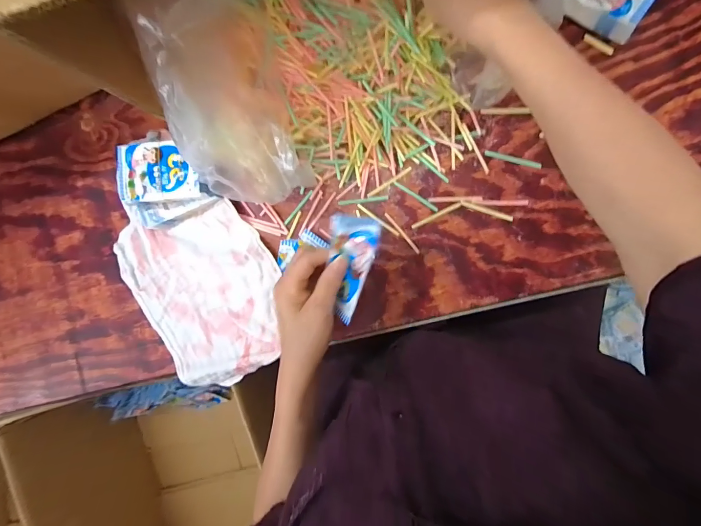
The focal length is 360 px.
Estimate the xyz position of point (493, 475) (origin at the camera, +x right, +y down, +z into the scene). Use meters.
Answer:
(0.091, 0.136, 0.230)

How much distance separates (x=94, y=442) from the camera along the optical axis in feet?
2.30

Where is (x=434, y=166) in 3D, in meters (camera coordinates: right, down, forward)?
(0.100, -0.114, 0.429)

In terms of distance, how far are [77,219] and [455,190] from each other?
1.704ft

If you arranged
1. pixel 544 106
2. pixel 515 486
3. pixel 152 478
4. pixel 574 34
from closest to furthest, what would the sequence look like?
pixel 515 486, pixel 544 106, pixel 574 34, pixel 152 478

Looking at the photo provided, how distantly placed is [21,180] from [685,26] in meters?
0.85

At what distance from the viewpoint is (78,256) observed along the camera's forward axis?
1.675 feet

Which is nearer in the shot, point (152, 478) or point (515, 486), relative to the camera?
point (515, 486)

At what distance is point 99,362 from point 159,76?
1.431 feet

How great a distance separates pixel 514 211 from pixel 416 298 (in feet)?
0.50

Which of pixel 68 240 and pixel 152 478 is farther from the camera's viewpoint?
pixel 152 478

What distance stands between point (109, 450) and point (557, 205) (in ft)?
2.96

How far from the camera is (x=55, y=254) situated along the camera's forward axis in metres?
0.51

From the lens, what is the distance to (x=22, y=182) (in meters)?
0.52

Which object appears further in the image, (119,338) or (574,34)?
(119,338)

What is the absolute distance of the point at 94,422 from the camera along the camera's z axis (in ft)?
2.33

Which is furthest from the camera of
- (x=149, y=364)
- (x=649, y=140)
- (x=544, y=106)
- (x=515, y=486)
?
(x=149, y=364)

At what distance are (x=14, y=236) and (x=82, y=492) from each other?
0.48m

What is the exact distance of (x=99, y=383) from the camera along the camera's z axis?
0.53 metres

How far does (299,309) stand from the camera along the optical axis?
35.1 cm

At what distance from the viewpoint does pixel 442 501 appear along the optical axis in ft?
0.76

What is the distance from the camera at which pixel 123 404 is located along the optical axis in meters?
0.74

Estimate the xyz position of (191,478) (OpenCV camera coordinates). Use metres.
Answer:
(-0.366, 0.496, 0.833)
